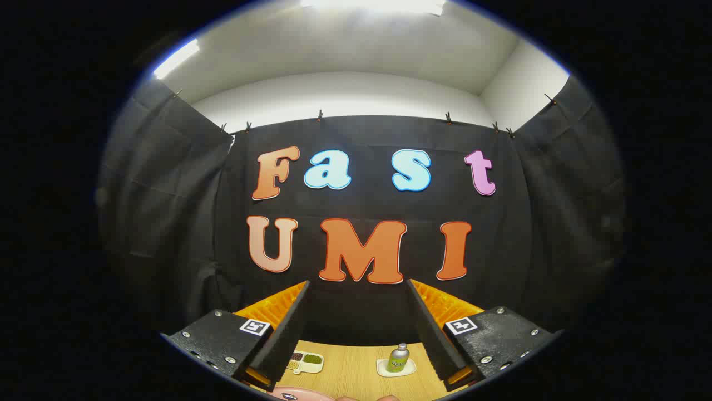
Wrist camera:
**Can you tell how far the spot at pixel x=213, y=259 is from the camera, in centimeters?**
71.5 cm.

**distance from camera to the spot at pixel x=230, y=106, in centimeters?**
119.4 cm.

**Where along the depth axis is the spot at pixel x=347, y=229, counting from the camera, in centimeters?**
74.1 cm.

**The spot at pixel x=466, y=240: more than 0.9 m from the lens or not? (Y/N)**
N.

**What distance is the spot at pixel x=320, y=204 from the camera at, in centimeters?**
77.2 cm.

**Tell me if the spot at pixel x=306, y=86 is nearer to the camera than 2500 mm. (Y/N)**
Y.

